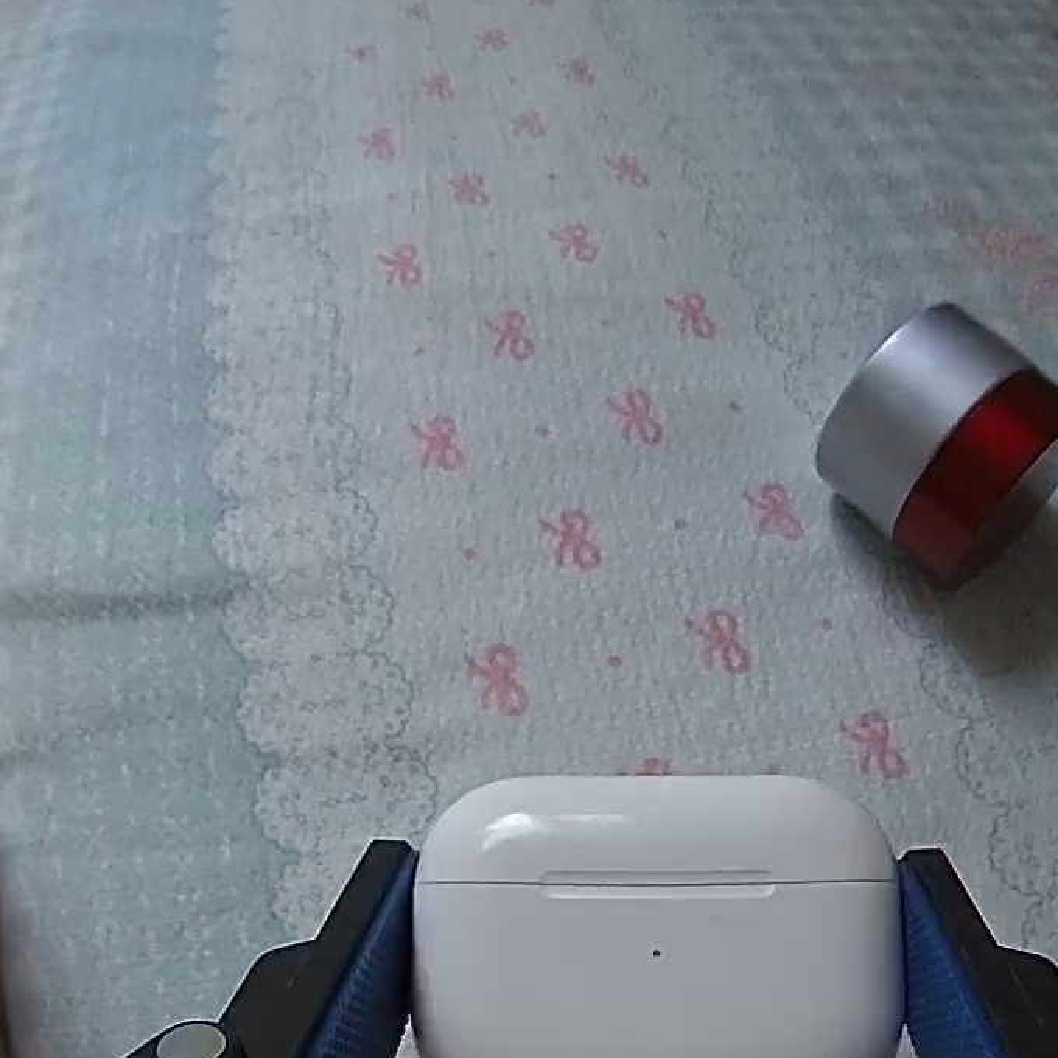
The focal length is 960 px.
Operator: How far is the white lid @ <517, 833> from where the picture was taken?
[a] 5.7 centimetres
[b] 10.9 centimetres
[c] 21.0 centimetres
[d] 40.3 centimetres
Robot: b
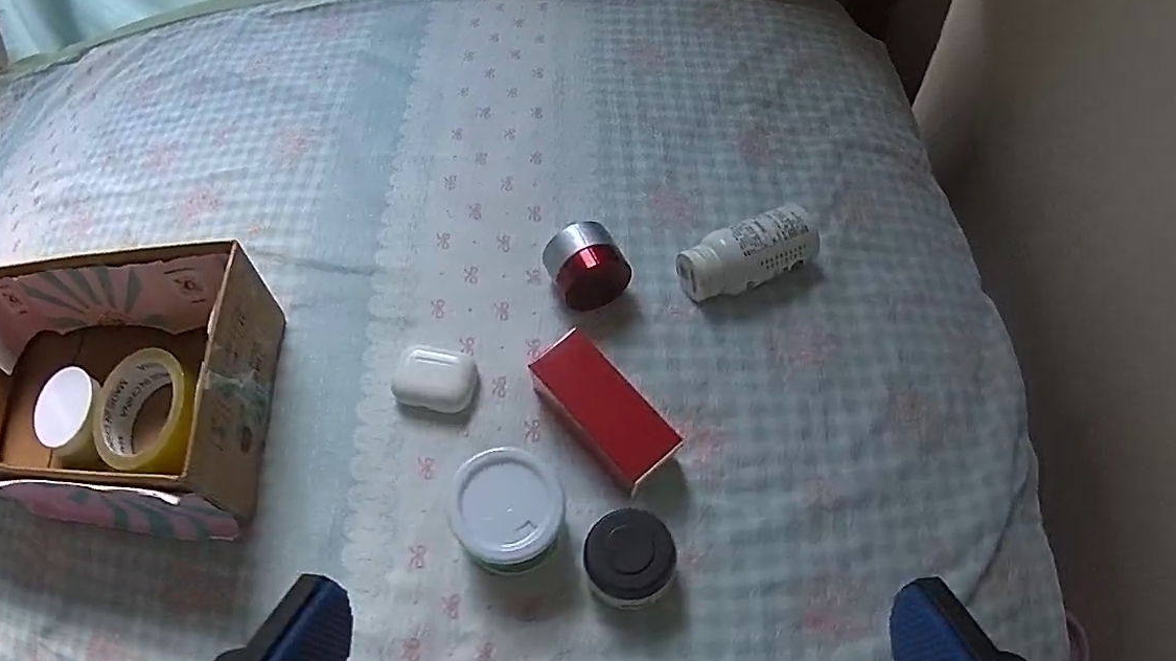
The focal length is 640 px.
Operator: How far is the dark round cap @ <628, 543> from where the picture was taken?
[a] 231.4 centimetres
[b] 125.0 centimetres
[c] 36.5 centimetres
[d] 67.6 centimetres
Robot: c
